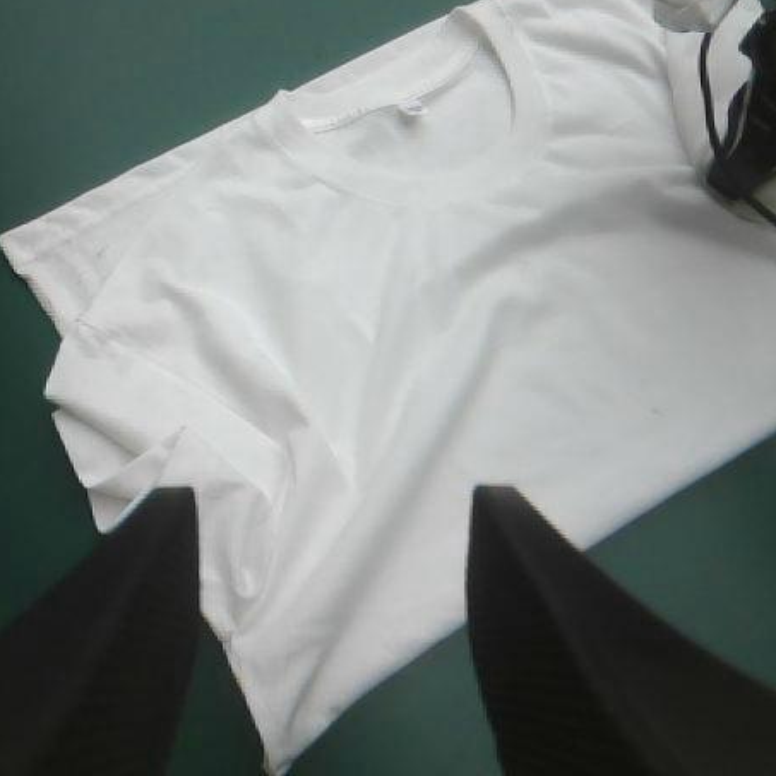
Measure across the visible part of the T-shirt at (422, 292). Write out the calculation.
Physical size ≈ 32.4 cm
Endpoints: (287, 93), (592, 542)
Size in the image = √((592 - 287)² + (542 - 93)²) = 543 px
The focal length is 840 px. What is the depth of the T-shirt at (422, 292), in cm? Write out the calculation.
Depth = focal length × physical size / size in the image = 840 × 32.4 / 543 = 50.1 cm
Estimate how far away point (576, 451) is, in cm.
44.2
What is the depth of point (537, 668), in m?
0.089
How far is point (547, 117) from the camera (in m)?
0.536
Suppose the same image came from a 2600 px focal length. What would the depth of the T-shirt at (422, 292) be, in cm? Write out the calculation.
Depth = focal length × physical size / size in the image = 2600 × 32.4 / 543 = 155.1 cm
